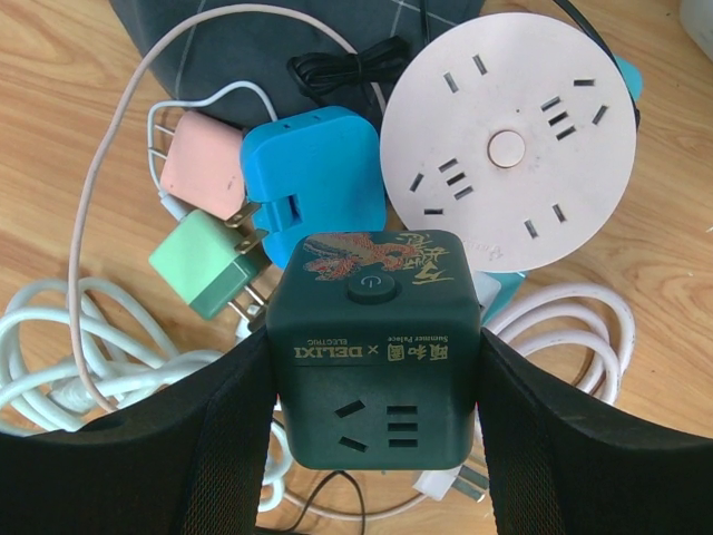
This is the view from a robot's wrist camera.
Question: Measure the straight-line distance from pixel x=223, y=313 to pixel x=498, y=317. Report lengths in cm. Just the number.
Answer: 15.3

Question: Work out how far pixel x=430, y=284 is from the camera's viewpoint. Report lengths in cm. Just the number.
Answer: 12.7

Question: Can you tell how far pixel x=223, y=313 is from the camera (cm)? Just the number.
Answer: 27.9

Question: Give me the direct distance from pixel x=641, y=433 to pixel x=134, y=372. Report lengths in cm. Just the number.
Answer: 21.8

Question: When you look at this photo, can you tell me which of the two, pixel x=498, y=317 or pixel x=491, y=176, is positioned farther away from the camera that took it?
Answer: pixel x=498, y=317

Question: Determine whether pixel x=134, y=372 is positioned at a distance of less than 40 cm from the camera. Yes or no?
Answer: yes

